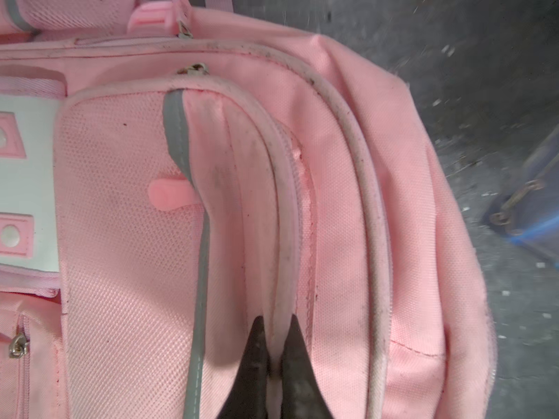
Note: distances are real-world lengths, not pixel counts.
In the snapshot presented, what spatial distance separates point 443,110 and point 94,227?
0.321 m

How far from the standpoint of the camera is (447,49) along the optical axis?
0.247m

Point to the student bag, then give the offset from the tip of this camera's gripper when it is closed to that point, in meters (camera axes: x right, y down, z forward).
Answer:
[130,217], offset (-0.069, -0.043, 0.015)

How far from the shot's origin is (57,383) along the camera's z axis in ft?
0.548

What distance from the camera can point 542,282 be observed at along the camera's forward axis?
10.97 inches

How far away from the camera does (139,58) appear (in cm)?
12.3

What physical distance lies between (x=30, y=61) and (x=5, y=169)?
6.0cm

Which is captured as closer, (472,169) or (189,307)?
(189,307)

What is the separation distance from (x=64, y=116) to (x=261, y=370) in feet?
0.449

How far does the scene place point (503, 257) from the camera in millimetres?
272

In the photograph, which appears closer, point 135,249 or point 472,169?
point 135,249

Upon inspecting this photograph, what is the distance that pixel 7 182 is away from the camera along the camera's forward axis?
5.31 inches

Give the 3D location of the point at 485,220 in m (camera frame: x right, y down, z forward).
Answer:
(0.229, 0.011, 0.266)

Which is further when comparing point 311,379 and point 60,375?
point 60,375

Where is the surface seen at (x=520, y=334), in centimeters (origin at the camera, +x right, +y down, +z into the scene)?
(27.7, 13.5, 28.1)

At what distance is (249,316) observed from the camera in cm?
10.6

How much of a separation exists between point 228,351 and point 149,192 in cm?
7.6

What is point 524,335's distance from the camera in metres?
0.282
